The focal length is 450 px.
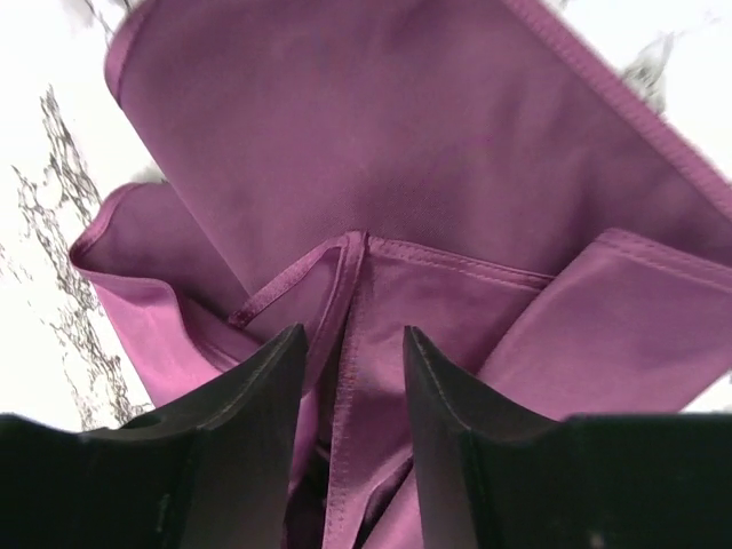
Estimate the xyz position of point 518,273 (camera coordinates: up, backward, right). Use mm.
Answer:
(2, -173, 58)

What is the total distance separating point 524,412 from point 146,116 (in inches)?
6.99

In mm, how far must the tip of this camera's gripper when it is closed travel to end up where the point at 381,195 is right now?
60

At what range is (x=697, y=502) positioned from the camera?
0.096ft

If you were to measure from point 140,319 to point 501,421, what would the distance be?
18.8 centimetres

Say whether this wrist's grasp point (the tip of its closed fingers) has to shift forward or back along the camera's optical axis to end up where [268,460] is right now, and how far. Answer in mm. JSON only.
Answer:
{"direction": "back", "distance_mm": 53}

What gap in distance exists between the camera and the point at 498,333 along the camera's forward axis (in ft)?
0.59

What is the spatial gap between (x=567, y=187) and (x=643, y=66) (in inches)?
1.75

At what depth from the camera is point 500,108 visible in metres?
0.16

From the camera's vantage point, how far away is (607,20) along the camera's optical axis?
14.7 cm

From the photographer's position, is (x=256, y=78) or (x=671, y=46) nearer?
(x=671, y=46)

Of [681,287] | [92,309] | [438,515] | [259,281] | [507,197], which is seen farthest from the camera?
[92,309]

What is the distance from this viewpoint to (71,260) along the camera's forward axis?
0.21 metres

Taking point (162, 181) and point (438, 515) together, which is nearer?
point (438, 515)

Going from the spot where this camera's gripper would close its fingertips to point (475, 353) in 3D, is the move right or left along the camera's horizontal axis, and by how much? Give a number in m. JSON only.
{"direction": "right", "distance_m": 0.050}

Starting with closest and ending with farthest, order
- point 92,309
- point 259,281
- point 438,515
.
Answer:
point 438,515 < point 259,281 < point 92,309

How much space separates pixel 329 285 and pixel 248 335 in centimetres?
5.4

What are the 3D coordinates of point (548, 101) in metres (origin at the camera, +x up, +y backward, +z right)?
(0.064, -0.159, 0.064)

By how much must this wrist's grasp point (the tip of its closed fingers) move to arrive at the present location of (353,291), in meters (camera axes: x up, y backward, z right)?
(0.014, -0.032, 0.000)

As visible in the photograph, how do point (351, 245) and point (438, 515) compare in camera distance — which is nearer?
point (438, 515)

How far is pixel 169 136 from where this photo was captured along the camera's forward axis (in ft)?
0.59

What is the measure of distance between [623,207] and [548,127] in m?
0.04

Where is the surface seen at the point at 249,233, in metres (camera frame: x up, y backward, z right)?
(0.020, -0.194, -0.052)

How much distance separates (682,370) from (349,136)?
0.489ft

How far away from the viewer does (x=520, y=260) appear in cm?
17.3

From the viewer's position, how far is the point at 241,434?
78 mm

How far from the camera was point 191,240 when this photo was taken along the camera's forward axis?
21.3 cm
